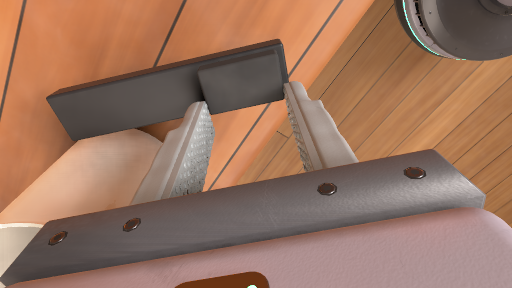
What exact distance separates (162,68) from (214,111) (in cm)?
4.4

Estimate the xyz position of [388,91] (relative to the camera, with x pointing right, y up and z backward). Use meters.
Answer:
(0.473, 0.187, -1.010)

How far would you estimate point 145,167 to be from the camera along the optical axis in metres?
0.234

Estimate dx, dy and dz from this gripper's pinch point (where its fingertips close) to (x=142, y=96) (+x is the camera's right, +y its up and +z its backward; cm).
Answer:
(-7.0, 0.9, -0.4)

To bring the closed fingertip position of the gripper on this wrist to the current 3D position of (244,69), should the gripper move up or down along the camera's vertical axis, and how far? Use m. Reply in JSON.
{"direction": "up", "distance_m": 0.022}

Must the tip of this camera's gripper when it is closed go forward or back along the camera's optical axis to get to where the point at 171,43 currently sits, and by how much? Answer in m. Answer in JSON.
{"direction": "forward", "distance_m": 0.044}

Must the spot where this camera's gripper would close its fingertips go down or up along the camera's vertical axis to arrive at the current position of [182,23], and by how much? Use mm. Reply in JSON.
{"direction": "up", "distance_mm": 71}

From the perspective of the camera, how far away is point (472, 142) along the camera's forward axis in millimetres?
1124

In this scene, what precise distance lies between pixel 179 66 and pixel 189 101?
2.4cm

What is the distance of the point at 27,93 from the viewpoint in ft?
0.807

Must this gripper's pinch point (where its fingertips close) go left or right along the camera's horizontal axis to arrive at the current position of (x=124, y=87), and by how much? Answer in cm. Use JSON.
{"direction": "left", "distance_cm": 8.0}

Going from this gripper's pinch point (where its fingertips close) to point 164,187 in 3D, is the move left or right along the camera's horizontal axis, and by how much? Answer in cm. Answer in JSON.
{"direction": "left", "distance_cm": 2.8}

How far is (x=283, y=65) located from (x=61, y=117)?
154mm

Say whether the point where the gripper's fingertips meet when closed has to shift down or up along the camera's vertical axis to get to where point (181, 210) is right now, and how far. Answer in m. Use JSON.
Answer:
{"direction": "down", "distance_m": 0.040}

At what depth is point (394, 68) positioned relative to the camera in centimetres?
97.0

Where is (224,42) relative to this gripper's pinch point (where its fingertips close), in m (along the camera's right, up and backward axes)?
(-0.020, 0.059, -0.044)

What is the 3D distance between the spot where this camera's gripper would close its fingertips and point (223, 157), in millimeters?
109

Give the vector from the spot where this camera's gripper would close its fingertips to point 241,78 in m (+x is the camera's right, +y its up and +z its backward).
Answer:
(-0.004, 0.017, 0.013)

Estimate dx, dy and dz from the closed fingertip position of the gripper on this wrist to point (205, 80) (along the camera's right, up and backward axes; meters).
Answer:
(-0.025, 0.016, 0.013)

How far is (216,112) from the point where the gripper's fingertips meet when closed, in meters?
0.020
